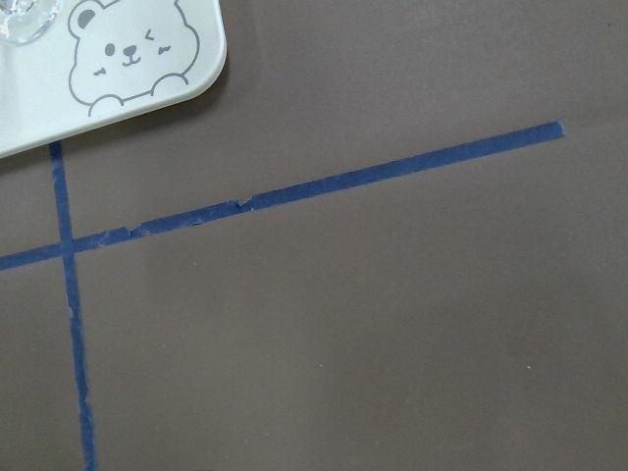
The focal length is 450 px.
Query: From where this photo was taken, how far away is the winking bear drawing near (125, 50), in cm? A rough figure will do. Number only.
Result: 32
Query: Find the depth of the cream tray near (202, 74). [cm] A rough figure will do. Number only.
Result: 30
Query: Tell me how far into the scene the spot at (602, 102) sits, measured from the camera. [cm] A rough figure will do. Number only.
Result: 25
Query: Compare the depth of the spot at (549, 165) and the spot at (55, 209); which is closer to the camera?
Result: spot at (549, 165)
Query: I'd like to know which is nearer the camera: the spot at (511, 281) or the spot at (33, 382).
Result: spot at (511, 281)
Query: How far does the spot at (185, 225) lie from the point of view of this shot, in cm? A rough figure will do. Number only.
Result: 30
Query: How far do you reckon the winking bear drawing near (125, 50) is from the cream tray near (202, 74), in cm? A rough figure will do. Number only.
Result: 7
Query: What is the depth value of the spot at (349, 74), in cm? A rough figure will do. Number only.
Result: 28
